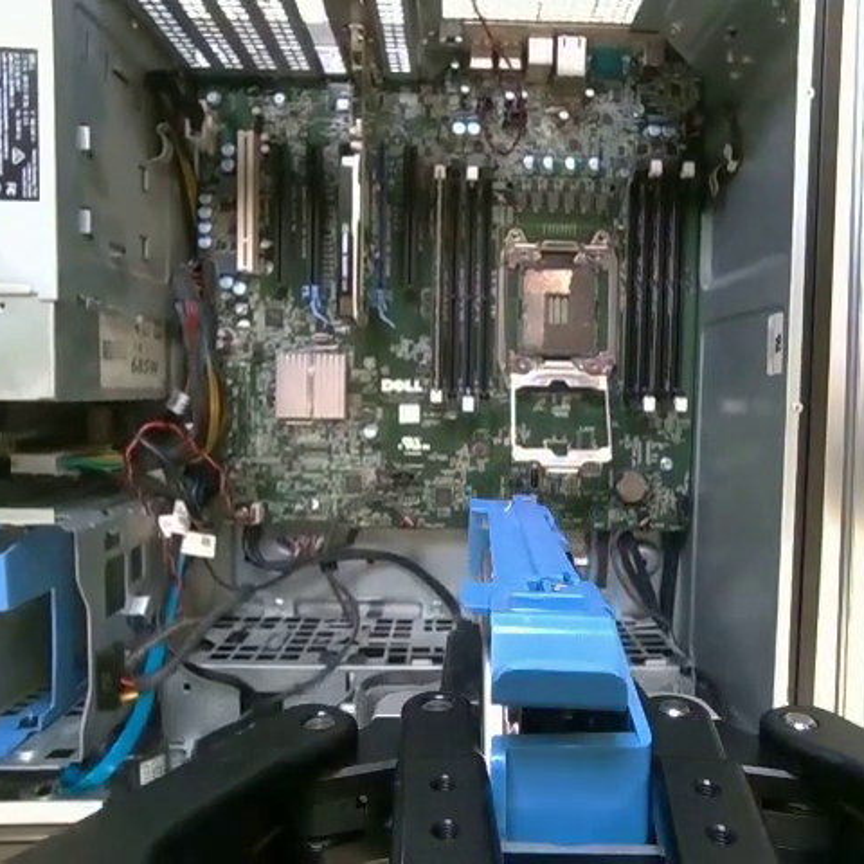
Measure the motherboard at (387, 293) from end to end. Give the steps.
True span ~ 30.8 cm
Edge pixels: (218, 293), (695, 293)
Span in pixels = 695 - 218 = 477 px
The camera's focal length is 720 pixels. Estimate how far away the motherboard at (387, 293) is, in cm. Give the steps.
Depth = focal length * true span / span in pixels = 720 * 30.8 / 477 = 46.5 cm
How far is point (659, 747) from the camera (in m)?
0.10
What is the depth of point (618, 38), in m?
0.43
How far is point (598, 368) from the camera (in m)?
0.47
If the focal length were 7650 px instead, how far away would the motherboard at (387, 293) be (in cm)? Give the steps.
Depth = focal length * true span / span in pixels = 7650 * 30.8 / 477 = 494.0 cm
